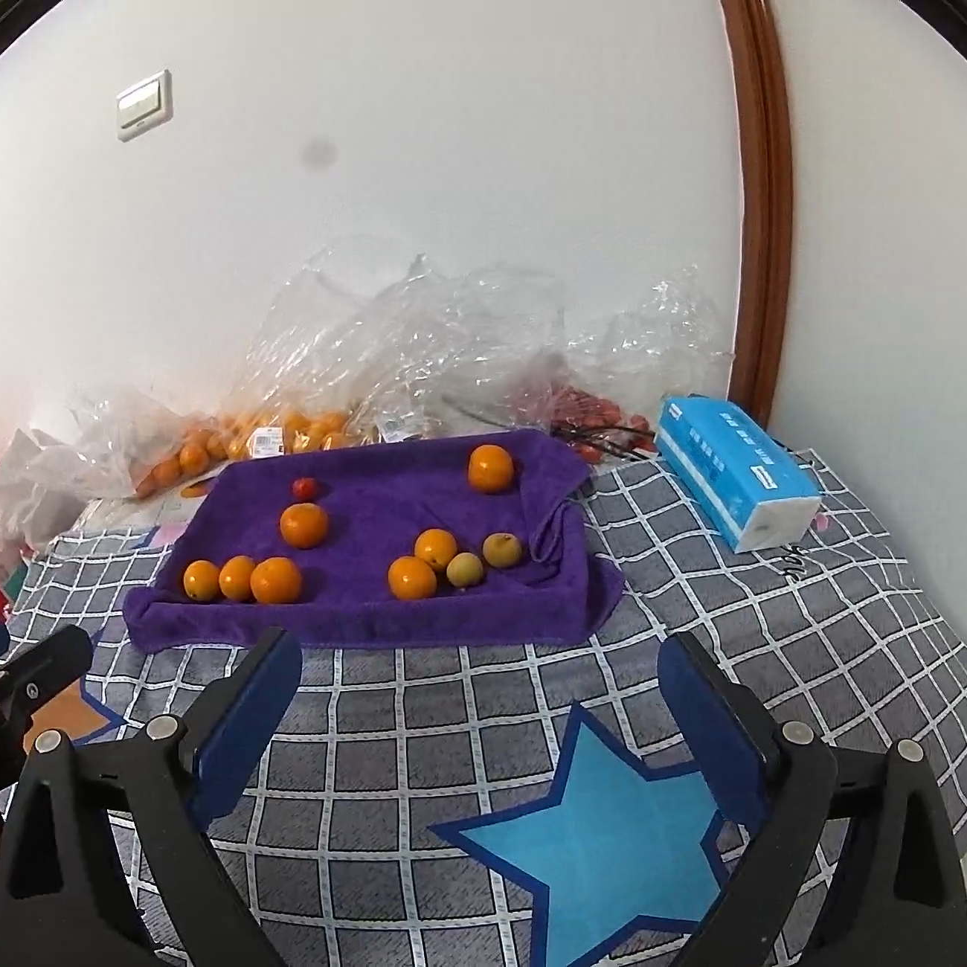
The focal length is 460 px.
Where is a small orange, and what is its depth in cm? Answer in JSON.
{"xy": [304, 521], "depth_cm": 35.9}
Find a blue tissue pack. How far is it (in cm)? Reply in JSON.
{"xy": [750, 488], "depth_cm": 29.8}
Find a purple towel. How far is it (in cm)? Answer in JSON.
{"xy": [382, 495], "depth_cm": 41.9}
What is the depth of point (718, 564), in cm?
31.3
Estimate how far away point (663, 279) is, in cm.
45.2
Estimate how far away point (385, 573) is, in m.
0.342
